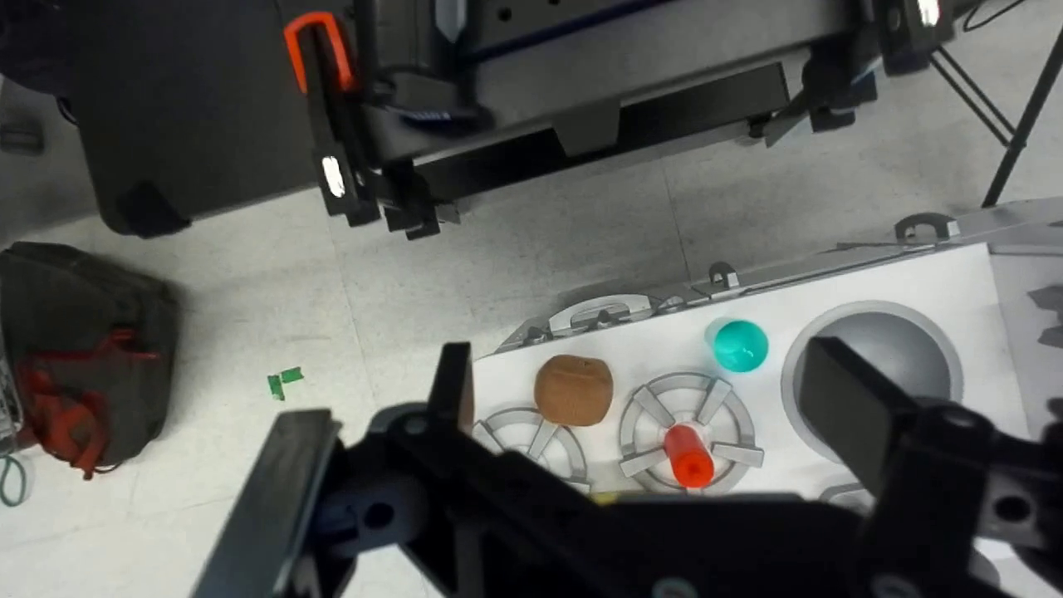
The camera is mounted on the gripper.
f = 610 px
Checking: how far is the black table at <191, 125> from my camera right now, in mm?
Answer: 345mm.
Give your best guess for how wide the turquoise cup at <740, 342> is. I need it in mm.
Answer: 50mm.
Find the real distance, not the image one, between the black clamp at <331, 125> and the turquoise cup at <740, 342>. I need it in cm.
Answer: 40cm.
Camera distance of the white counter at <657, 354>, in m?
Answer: 0.62m.
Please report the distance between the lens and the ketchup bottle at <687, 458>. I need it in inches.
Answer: 21in.
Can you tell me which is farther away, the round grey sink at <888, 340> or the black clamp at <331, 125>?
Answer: The round grey sink.
